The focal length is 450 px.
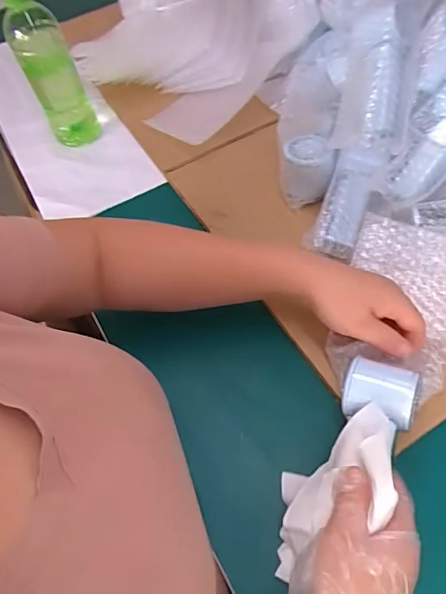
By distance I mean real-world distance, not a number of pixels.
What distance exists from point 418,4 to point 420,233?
10.18 inches

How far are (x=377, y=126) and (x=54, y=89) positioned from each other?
1.323ft

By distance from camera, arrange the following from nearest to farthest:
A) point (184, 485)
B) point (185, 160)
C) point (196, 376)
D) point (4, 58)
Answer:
1. point (184, 485)
2. point (196, 376)
3. point (185, 160)
4. point (4, 58)

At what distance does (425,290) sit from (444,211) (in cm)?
9.2

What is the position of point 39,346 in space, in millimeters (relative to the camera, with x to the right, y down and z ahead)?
(-115, 31, 292)

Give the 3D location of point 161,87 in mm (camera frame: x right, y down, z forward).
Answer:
(-89, -305, 658)

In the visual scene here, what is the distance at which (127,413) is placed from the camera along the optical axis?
304 mm

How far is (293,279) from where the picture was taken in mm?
398

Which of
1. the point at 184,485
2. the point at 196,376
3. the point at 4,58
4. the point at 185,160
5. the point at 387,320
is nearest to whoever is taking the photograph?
the point at 184,485

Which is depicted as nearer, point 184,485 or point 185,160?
point 184,485

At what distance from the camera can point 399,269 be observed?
1.580 ft

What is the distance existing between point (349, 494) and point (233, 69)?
0.54 metres

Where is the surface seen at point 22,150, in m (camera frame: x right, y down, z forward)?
(-0.288, -0.211, 0.661)

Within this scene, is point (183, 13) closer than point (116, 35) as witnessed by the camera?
Yes

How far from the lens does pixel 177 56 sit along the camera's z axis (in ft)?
2.09

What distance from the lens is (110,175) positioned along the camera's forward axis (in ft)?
2.02

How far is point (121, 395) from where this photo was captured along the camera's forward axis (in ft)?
1.00

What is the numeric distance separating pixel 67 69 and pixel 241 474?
530 millimetres

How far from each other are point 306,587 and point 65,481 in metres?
0.18

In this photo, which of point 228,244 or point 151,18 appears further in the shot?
point 151,18

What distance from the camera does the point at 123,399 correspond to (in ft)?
1.01

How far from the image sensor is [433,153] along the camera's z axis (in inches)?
18.93

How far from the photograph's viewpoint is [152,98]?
669 millimetres
